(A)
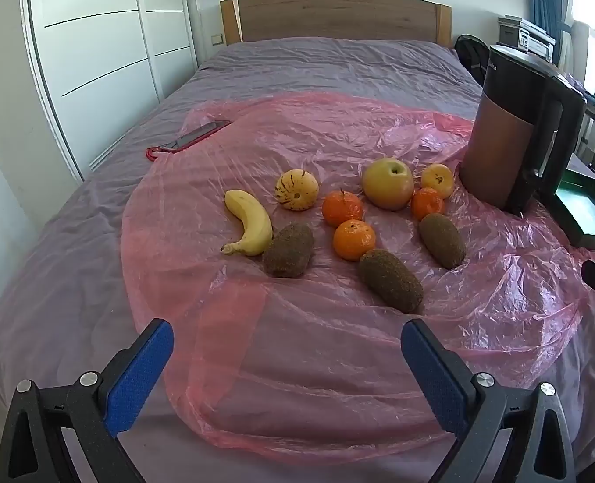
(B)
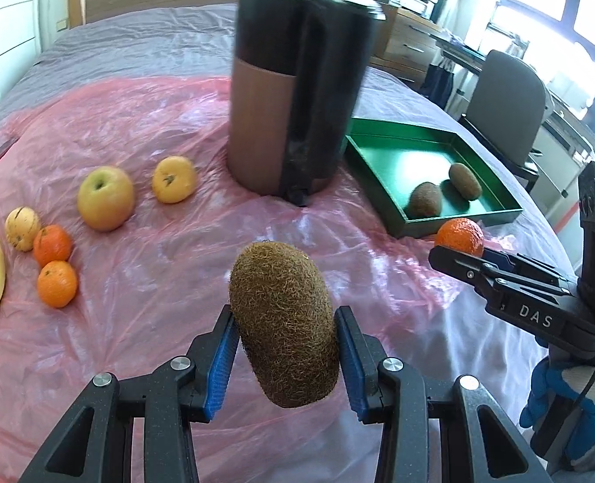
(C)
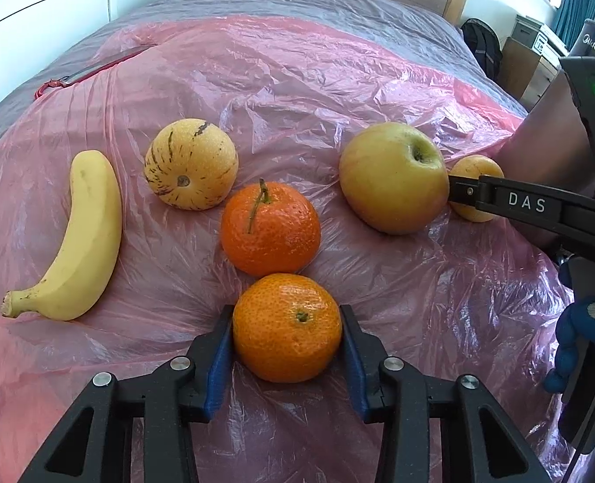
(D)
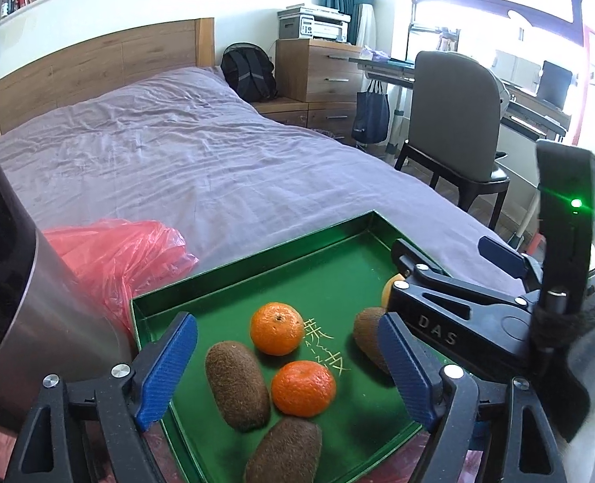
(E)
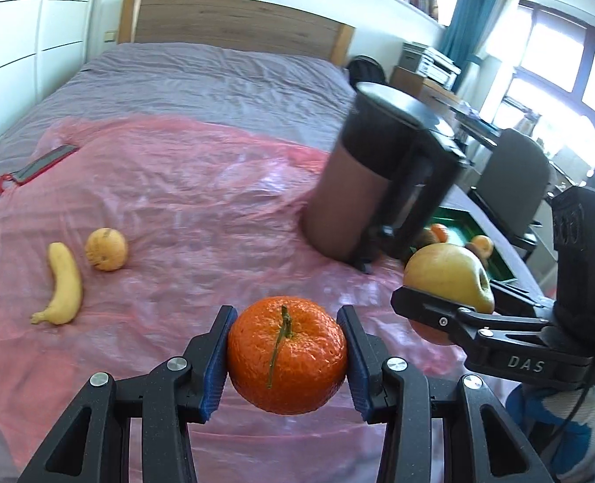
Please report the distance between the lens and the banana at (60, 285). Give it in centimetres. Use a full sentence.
From the lens, the banana at (60, 285) is about 20.3 cm away.
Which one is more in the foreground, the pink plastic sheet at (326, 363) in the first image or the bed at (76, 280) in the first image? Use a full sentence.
Between the pink plastic sheet at (326, 363) in the first image and the bed at (76, 280) in the first image, the one closer to the camera is the pink plastic sheet.
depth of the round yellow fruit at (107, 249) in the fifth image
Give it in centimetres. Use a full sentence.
As far as I can tell, the round yellow fruit at (107, 249) in the fifth image is 24.1 cm from the camera.
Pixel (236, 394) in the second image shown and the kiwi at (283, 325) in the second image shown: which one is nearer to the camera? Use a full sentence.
Between the kiwi at (283, 325) in the second image shown and pixel (236, 394) in the second image shown, the nearer to the camera turns out to be the kiwi at (283, 325) in the second image shown.
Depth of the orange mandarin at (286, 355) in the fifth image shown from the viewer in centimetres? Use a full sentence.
Relative to the camera, the orange mandarin at (286, 355) in the fifth image shown sits at a depth of 8.0 cm.
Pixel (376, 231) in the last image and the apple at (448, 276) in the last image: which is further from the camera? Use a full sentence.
As for pixel (376, 231) in the last image and the apple at (448, 276) in the last image, the farther away is pixel (376, 231) in the last image.
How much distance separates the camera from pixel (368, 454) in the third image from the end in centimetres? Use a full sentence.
The distance from the camera to pixel (368, 454) in the third image from the end comes out to 8.5 cm.
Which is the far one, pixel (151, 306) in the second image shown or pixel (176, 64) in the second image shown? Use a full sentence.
Comparing how far pixel (151, 306) in the second image shown and pixel (176, 64) in the second image shown are from the camera, the farther is pixel (176, 64) in the second image shown.
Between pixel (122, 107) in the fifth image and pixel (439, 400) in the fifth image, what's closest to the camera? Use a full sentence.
Measured from the camera, the closer of pixel (122, 107) in the fifth image and pixel (439, 400) in the fifth image is pixel (439, 400) in the fifth image.
